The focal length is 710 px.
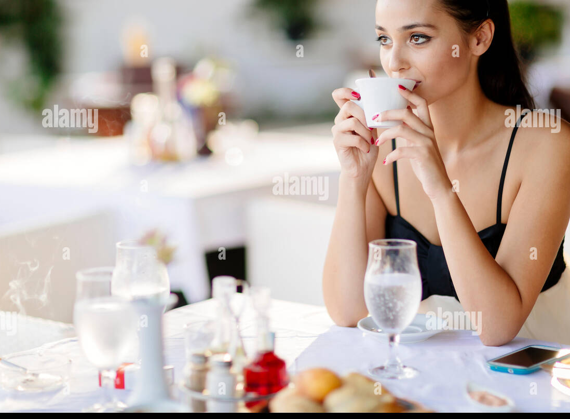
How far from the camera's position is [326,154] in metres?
3.31

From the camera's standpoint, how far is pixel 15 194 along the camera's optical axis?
2779 mm

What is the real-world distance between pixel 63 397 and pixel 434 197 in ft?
2.35

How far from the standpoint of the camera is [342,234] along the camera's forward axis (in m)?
1.51

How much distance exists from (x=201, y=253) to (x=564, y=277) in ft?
4.14

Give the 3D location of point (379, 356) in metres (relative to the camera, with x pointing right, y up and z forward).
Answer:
(0.15, -0.23, 1.11)

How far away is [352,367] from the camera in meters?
1.06

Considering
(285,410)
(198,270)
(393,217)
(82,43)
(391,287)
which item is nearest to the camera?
(285,410)

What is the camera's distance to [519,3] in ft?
23.6

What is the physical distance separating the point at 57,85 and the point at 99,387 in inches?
359

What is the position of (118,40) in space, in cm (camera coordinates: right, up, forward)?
(-243, 246, 1046)

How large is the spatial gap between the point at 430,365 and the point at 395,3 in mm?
774

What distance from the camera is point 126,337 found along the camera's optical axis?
0.87m

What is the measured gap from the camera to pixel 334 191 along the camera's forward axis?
310cm

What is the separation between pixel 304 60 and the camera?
11.4 meters

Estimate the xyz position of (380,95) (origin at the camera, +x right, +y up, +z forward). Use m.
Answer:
(0.17, 0.20, 1.24)

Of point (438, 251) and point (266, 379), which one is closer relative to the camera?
point (266, 379)

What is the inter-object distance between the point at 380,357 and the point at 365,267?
0.41 metres

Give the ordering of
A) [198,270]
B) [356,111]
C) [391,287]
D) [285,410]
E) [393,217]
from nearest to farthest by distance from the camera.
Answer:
1. [285,410]
2. [391,287]
3. [356,111]
4. [393,217]
5. [198,270]

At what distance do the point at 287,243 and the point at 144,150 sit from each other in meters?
0.99

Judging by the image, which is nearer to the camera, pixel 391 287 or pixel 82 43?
pixel 391 287

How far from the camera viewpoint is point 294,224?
2369mm

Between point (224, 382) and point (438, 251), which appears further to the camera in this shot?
point (438, 251)
